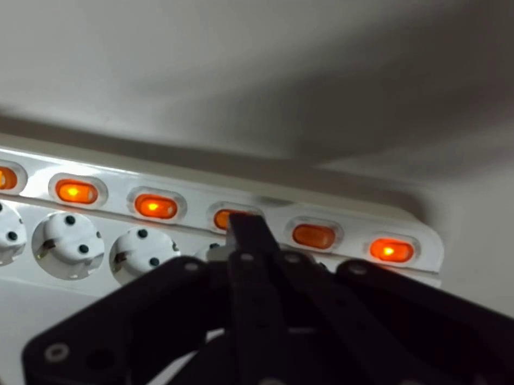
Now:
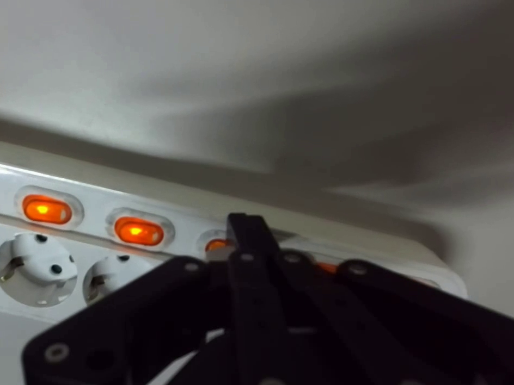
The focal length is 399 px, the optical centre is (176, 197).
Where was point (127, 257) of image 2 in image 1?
[145, 233]
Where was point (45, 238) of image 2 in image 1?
[73, 220]
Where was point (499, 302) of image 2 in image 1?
[480, 262]
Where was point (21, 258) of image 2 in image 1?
[53, 240]
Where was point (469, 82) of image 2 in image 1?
[431, 66]
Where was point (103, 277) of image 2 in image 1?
[125, 253]
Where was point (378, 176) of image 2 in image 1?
[360, 152]
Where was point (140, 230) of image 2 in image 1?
[156, 205]
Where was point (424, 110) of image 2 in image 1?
[395, 92]
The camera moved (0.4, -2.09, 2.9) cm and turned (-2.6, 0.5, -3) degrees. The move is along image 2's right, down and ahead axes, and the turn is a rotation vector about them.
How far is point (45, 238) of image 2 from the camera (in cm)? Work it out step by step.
Match in image 1: (73, 220)
Lens distortion: small
Without the rotation = (73, 220) rotated by (2.6, -0.5, 3) degrees = (69, 196)
Parallax in y = 196 - 238 = -42 px
Pixels from centre = 196 - 197 = -1 px
Depth = (focal length × move down - pixels from centre × move ahead) / parallax = (399 × (-2.09) - (-1) × 2.9) / (-42) = (-833.91 - (-2.9)) / (-42) = -831.01 / (-42) = 19.8 cm
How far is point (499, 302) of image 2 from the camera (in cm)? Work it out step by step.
Match in image 1: (480, 262)
Lens distortion: small
Without the rotation = (480, 262) rotated by (2.6, -0.5, 3) degrees = (469, 259)
Parallax in y = 259 - 302 = -43 px
Pixels from centre = 259 - 197 = 62 px
Depth = (focal length × move down - pixels from centre × move ahead) / parallax = (399 × (-2.09) - 62 × 2.9) / (-43) = (-833.91 - 179.8) / (-43) = -1013.71 / (-43) = 23.6 cm
